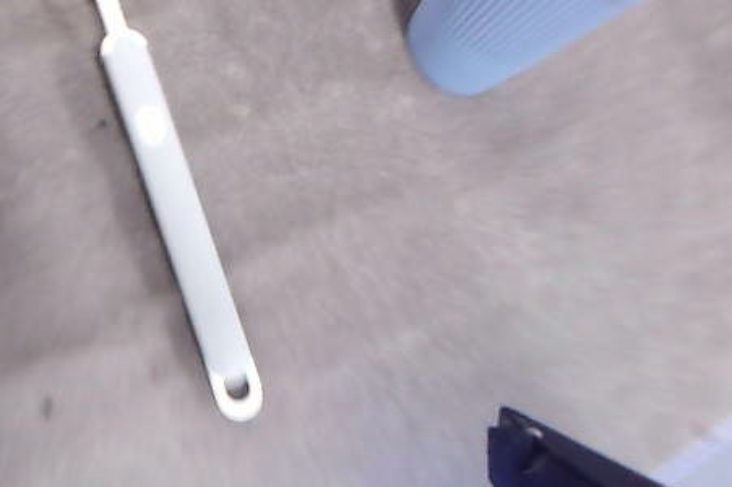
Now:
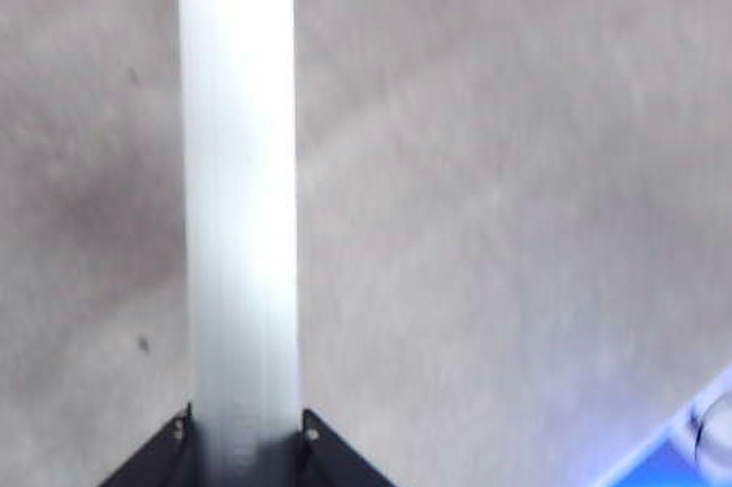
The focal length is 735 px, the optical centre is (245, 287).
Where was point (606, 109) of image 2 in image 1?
[506, 289]
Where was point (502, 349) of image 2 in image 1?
out of view
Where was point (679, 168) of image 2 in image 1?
[553, 357]
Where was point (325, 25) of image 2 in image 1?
[289, 136]
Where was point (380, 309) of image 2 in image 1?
[283, 424]
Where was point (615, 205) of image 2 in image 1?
[499, 376]
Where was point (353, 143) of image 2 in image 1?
[291, 256]
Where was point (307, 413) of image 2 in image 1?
on the gripper
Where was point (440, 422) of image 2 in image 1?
out of view
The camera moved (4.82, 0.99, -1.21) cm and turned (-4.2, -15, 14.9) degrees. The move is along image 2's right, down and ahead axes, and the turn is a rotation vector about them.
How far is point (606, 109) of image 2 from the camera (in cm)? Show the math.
Same point in image 1: (506, 289)
Lens distortion: small
Corrected for the turn = (506, 289) rotated by (4.2, 15, -14.9) degrees = (734, 127)
Parallax in x = 734 - 606 = 128 px
Pixels from centre = 734 - 245 = 489 px
Depth = (focal length × move right - pixels from centre × move ahead) / parallax = (735 × 4.82 - 489 × (-1.21)) / 128 = (3542.7 - (-591.69)) / 128 = 4134.39 / 128 = 32.3 cm
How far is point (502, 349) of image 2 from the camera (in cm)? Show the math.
Same point in image 1: out of view, so can't triangulate
Depth ≈ 29.3 cm
